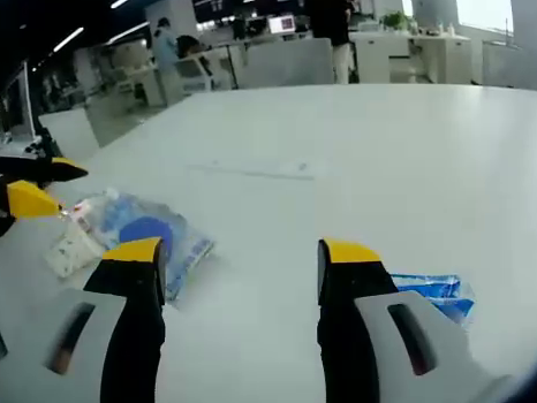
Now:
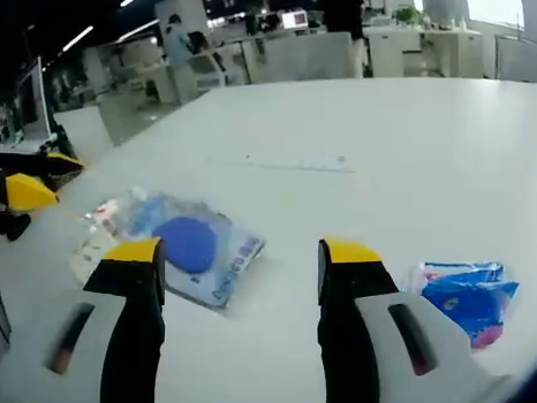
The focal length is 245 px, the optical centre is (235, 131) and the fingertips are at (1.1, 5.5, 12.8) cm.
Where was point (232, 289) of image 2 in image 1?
[181, 284]
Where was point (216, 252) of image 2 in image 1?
[172, 250]
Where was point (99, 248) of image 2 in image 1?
[72, 243]
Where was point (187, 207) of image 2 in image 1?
[150, 208]
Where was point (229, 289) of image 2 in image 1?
[179, 283]
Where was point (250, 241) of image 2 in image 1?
[202, 240]
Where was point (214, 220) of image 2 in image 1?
[174, 221]
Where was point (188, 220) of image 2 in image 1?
[151, 220]
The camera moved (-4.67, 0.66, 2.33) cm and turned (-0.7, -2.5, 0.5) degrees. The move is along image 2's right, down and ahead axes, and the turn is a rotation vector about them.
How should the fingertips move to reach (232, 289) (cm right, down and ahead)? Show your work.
In image 1: (181, 284)
Lens distortion: too large to triangulate
Depth by eye ~ 22.5 cm
Right of the camera ~ -0.3 cm
Down from the camera ~ 17.2 cm
Offset = (right, down, depth) - fingertips = (-0.3, 17.2, 22.5) - (1.1, 5.5, 12.8) = (-1.4, 11.7, 9.7) cm
Between the fingers? no
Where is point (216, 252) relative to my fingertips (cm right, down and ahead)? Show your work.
In image 1: (172, 250)
Lens distortion: too large to triangulate
Depth by eye ~ 27.8 cm
Right of the camera ~ -2.4 cm
Down from the camera ~ 15.2 cm
Offset = (right, down, depth) - fingertips = (-2.4, 15.2, 27.8) - (1.1, 5.5, 12.8) = (-3.5, 9.7, 15.0) cm
Between the fingers? no
